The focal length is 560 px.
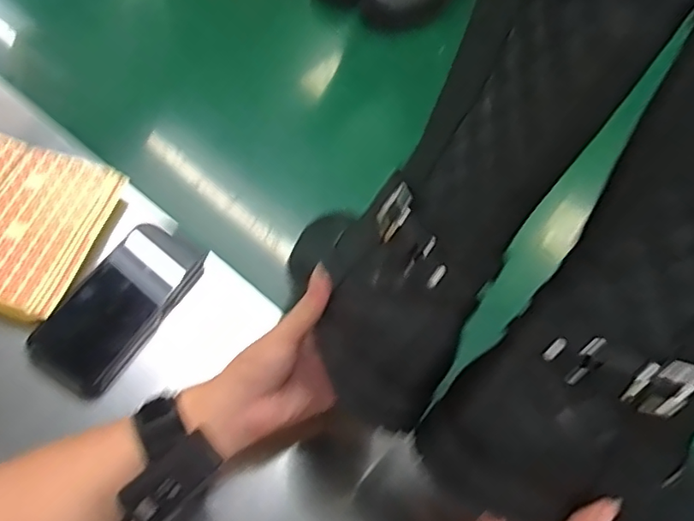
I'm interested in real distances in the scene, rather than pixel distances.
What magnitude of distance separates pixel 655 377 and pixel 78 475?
0.351m

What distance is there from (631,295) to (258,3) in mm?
1826

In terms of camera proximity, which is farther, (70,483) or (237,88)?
(237,88)

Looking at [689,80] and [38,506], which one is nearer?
[689,80]

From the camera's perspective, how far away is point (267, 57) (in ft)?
6.468

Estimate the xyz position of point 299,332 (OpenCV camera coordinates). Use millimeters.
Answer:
(-35, 51, 398)

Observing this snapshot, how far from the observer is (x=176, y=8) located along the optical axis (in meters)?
1.738

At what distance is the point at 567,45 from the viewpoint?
0.285m

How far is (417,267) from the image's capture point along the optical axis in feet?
1.091

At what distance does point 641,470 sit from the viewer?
336mm

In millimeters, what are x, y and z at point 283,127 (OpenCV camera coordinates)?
(-244, -507, 2112)

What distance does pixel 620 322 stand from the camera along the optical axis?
306 millimetres

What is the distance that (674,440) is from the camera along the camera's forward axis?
336 mm

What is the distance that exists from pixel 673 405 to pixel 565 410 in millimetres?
51

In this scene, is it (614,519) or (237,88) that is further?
(237,88)

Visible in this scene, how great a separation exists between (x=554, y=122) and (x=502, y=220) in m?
0.056

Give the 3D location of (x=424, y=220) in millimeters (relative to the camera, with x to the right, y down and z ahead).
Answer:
(46, -24, 344)

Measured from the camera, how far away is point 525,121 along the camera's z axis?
0.997 ft

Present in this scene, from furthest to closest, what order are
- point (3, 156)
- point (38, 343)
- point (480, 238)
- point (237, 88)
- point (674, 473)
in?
point (237, 88), point (3, 156), point (38, 343), point (674, 473), point (480, 238)

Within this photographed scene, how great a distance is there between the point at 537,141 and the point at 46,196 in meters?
0.440

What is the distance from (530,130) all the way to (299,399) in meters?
0.242

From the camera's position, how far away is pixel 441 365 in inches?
13.72

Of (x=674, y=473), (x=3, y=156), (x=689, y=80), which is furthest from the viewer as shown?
(x=3, y=156)
